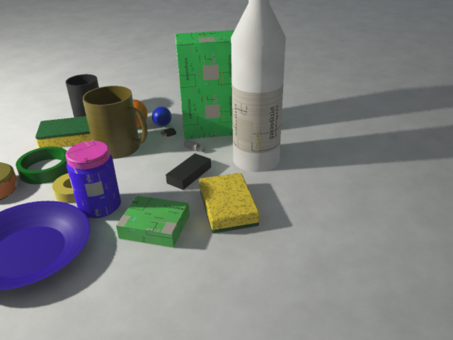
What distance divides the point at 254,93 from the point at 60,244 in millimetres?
380

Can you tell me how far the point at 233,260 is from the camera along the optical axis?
610 millimetres

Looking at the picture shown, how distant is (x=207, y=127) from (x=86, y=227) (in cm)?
34.7

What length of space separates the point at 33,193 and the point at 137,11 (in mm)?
1269

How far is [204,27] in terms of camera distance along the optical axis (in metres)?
1.585

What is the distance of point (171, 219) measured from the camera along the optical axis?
645 mm

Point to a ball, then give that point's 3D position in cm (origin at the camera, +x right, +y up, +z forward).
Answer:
[161,116], at (-13.8, 11.4, 92.2)

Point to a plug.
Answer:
(194, 146)

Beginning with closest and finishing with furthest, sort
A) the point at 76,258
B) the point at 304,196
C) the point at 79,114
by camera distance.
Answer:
1. the point at 76,258
2. the point at 304,196
3. the point at 79,114

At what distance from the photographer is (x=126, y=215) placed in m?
0.654

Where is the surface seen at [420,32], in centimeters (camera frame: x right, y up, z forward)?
(66.1, 47.0, 148.1)

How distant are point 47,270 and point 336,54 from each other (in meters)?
1.043

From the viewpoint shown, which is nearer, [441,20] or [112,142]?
[112,142]

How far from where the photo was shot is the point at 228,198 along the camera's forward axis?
68.5cm

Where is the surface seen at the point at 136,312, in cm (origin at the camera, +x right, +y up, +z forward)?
(-11.1, -17.7, 54.0)

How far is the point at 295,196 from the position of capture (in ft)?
2.392

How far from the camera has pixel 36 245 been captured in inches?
25.13

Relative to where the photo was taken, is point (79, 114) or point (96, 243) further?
point (79, 114)

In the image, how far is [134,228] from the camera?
0.631 meters
